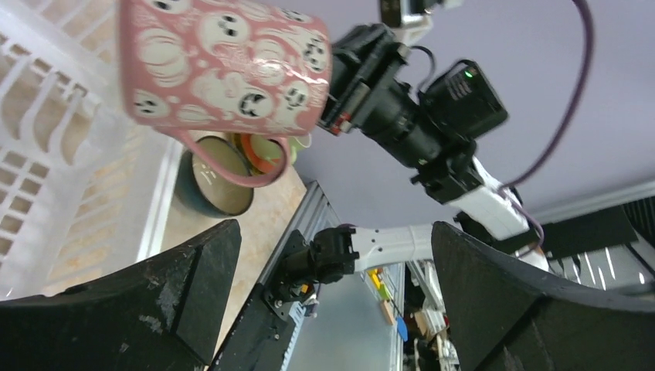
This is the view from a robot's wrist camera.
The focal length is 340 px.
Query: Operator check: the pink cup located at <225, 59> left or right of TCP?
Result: Left
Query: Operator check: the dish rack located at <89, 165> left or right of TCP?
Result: Left
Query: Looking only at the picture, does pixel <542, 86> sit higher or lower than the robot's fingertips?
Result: Higher
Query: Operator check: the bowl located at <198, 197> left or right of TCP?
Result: Left
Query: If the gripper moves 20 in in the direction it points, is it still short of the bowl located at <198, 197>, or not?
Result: Nope
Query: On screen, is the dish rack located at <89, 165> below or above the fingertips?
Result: Above
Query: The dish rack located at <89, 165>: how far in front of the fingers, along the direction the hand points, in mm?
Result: 155 mm
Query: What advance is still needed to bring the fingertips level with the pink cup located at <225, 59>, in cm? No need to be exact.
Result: 9 cm
